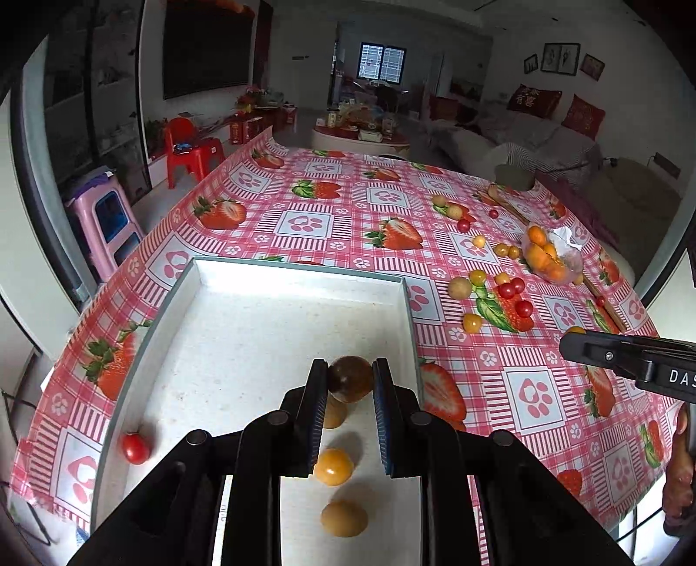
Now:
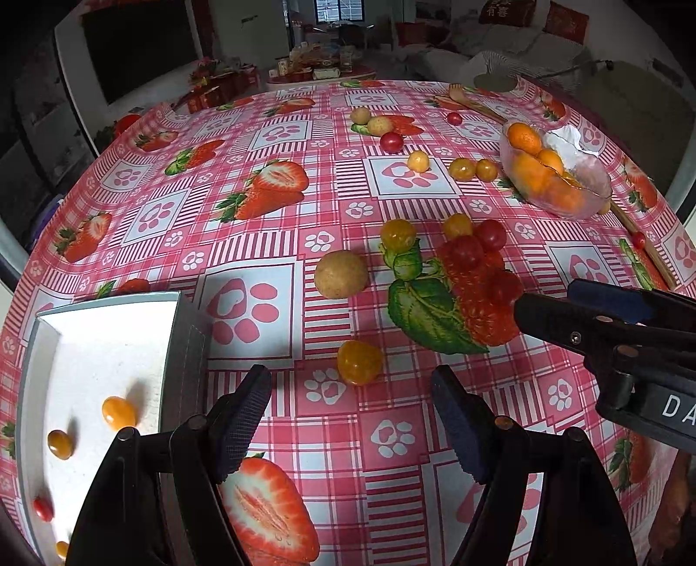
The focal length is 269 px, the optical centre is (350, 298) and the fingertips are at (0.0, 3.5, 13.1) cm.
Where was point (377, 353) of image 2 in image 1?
[481, 322]
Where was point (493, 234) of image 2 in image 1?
[518, 285]
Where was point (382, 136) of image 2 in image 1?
[458, 220]
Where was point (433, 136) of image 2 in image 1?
[482, 225]
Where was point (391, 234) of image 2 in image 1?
[477, 276]
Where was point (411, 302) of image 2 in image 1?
[486, 307]
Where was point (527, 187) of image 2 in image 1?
[535, 264]
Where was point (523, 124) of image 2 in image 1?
[537, 227]
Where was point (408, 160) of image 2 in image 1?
[473, 239]
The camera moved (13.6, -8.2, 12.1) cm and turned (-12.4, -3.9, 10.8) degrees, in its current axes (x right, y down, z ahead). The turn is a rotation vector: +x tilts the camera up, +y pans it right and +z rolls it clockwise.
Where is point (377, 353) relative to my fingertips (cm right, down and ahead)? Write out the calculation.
Match in image 1: (481, 322)
Lens distortion: too large to triangulate
Depth ≈ 11.7 cm
Right of the camera = (x - centre x) * depth / focal length = (377 - 350) * 11.7 / 269 = 1.2 cm
Down from the camera = (y - centre y) * depth / focal length = (353 - 298) * 11.7 / 269 = 2.4 cm
From the fingertips = (right, down, depth) - fingertips = (1.2, 2.4, 11.7) - (0.0, 3.5, 13.1) = (1.2, -1.1, -1.4) cm
Between the fingers? maybe
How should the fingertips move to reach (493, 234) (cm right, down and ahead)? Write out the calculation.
Match in image 1: (518, 285)
Lens distortion: too large to triangulate
Depth ≈ 14.9 cm
Right of the camera ≈ 9.0 cm
Down from the camera ≈ -4.0 cm
From the fingertips = (right, down, depth) - fingertips = (9.0, -4.0, 14.9) - (0.0, 3.5, 13.1) = (9.0, -7.5, 1.8) cm
Between the fingers? no
